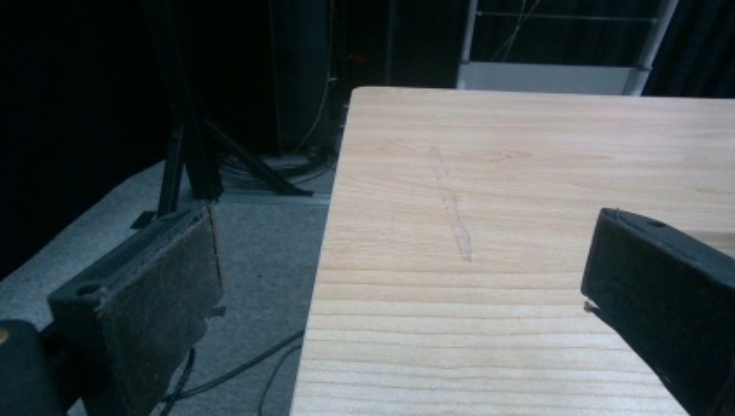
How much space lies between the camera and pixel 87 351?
5.7 cm

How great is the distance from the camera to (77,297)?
0.06m

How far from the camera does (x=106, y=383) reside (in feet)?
0.19

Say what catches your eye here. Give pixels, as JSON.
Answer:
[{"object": "bench", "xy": [522, 174]}]

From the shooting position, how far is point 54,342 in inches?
2.26

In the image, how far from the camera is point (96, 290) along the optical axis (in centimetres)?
5.7

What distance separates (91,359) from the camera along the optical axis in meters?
0.06

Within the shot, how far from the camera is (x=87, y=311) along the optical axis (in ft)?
0.18

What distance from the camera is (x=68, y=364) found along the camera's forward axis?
56 mm
